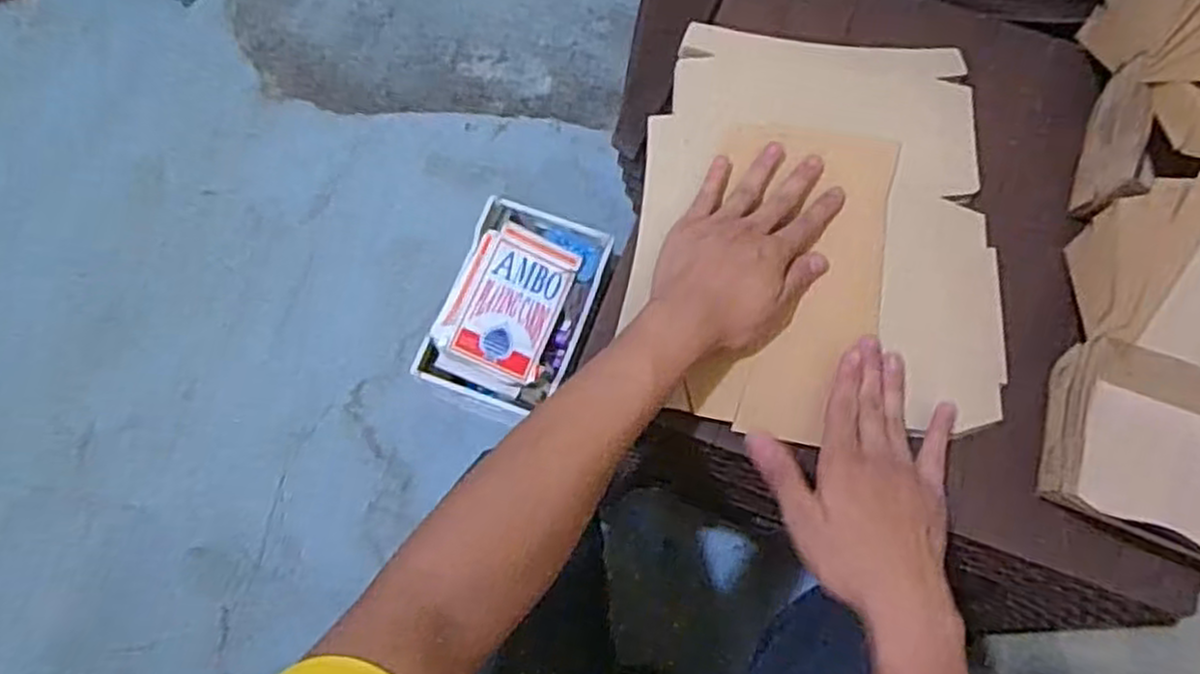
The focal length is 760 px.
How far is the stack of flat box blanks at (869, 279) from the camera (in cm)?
57.9
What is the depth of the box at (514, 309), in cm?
107.8
